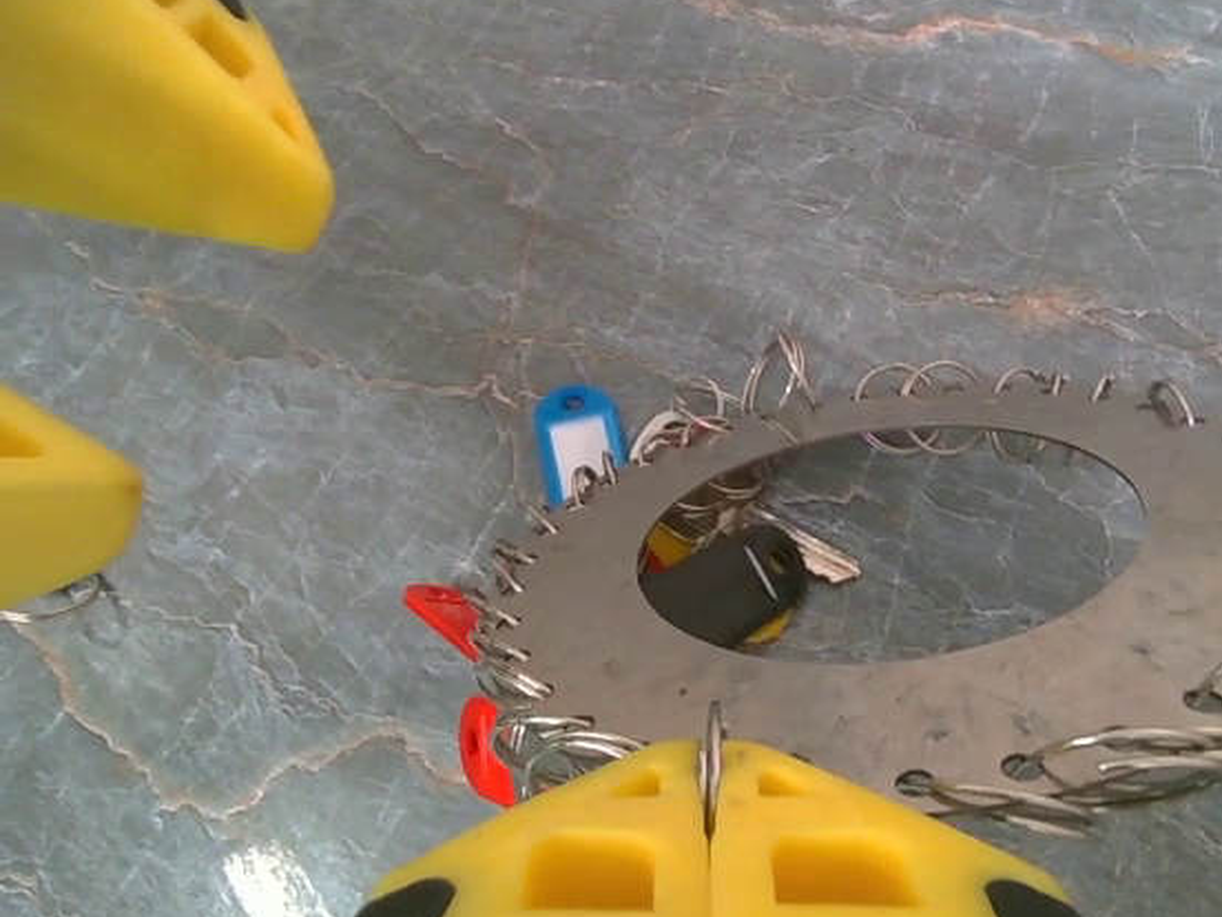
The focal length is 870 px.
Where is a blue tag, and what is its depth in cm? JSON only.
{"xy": [578, 417], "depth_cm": 22.3}
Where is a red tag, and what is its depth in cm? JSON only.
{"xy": [439, 605], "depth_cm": 19.9}
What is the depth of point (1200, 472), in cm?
14.1
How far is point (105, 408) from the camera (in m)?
0.257
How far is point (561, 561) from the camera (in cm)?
15.8
